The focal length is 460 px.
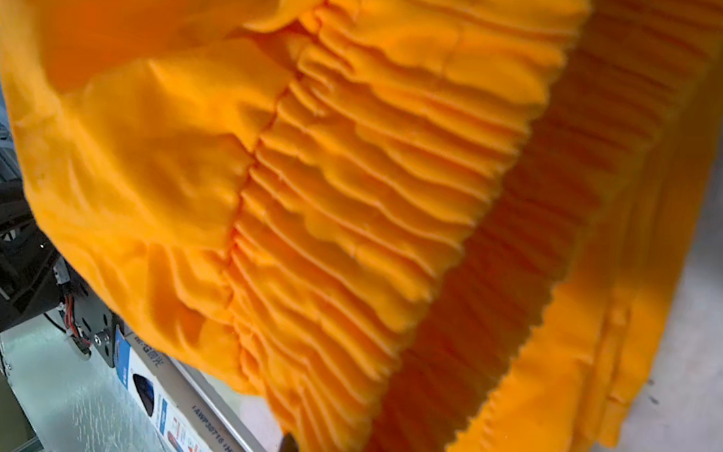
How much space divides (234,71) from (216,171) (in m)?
0.018

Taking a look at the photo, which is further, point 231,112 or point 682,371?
point 682,371

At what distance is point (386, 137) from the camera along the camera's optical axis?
0.228 ft

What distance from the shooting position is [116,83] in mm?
89

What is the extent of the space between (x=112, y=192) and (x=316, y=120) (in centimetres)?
5.0

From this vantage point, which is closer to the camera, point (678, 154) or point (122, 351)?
point (678, 154)

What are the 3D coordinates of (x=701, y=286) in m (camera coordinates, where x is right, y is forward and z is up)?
(0.077, 0.117, -0.012)

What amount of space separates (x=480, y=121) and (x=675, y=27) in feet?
0.188

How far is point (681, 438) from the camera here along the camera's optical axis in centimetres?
13.2

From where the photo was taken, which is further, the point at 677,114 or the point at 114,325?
the point at 114,325

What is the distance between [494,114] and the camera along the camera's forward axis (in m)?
0.064

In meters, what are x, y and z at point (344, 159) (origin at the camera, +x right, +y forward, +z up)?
(-0.003, 0.072, 0.010)

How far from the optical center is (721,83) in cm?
10.0

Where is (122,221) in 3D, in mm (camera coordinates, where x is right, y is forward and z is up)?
(-52, 94, 1)

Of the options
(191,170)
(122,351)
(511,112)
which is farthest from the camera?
(122,351)

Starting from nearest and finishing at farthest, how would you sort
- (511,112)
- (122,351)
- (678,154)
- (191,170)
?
(511,112) < (191,170) < (678,154) < (122,351)

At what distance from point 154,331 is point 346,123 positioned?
6.6 cm

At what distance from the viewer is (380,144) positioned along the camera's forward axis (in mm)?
70

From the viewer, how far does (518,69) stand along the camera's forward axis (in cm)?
6.2

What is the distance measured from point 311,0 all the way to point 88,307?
374 mm

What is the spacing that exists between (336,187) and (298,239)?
0.010 meters

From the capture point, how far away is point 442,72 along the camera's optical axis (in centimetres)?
6.6

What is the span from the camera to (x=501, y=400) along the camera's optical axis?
0.140 m
